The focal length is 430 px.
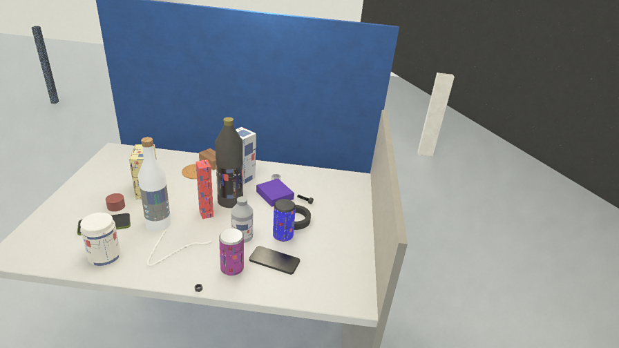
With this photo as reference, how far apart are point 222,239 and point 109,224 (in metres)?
0.31

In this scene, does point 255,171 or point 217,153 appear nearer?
point 217,153

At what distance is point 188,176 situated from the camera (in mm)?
1583

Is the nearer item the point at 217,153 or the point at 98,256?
the point at 98,256

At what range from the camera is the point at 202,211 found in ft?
4.49

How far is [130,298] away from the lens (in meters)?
2.24

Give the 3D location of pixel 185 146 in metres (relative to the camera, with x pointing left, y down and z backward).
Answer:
(0.543, -0.123, -1.862)

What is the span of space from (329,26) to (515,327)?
185.7 centimetres

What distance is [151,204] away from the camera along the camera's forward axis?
126.3 cm

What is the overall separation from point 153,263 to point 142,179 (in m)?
0.24

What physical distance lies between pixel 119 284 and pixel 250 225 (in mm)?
386

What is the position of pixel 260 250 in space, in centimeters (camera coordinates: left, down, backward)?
(14.5, 23.0, -127.0)

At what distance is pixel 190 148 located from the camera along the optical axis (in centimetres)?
186.7

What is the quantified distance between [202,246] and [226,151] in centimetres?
29.8

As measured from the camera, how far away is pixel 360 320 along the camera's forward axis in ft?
3.62

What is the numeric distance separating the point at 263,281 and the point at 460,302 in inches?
63.85

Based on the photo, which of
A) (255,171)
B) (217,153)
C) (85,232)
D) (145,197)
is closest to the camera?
(85,232)

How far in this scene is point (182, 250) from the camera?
1258mm

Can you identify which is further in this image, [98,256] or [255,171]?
[255,171]

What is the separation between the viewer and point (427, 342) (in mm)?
2157

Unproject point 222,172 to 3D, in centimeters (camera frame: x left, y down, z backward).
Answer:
(28.0, -0.6, -137.3)

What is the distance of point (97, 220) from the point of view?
114.4 cm

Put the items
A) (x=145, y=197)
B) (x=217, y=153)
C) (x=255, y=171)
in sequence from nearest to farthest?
(x=145, y=197)
(x=217, y=153)
(x=255, y=171)
